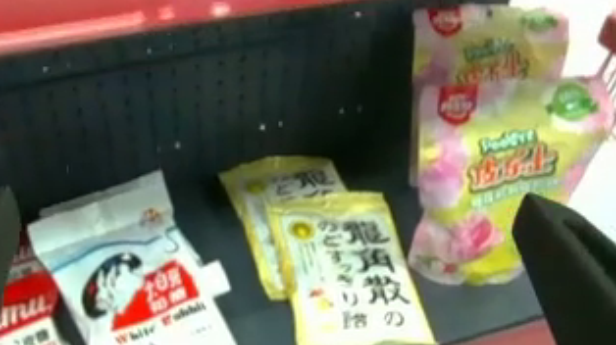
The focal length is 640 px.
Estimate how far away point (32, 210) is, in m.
0.70
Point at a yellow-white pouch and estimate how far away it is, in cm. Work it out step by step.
Location: (344, 269)
Endpoints: (287, 287), (405, 265)
Span in the image = sqrt((405 - 287)^2 + (287 - 265)^2) = 120 px
Actual span ≈ 12.3 cm
Depth = focal length * actual span / span in the image = 640 * 12.3 / 120 = 65.6 cm
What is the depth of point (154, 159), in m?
0.70
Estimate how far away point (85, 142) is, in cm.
66.2
